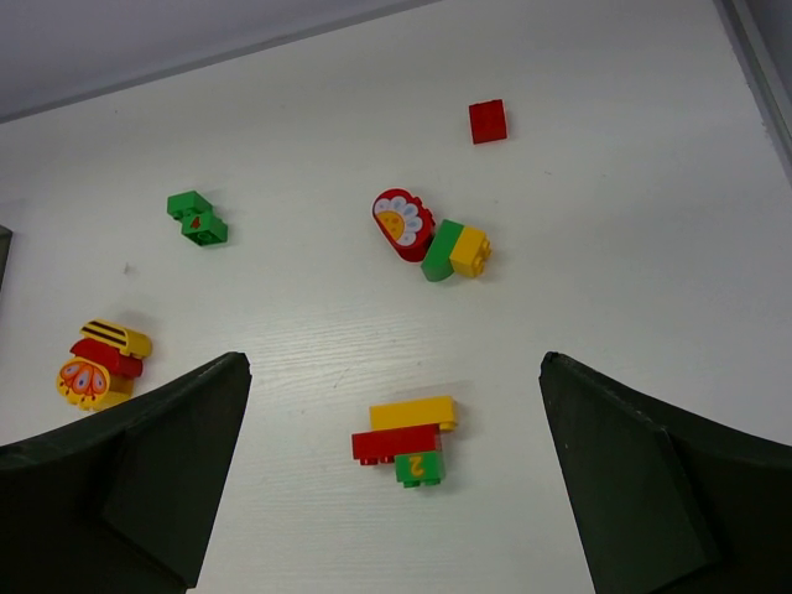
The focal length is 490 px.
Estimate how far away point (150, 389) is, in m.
0.462
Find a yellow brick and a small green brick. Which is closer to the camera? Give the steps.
Yellow brick: at (427, 411), depth ~ 36.1 cm
Small green brick: at (436, 266), depth ~ 40.1 cm
Comparison: 36.1 < 40.1
Answer: yellow brick
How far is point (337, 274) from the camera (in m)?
0.453
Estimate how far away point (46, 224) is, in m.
0.569
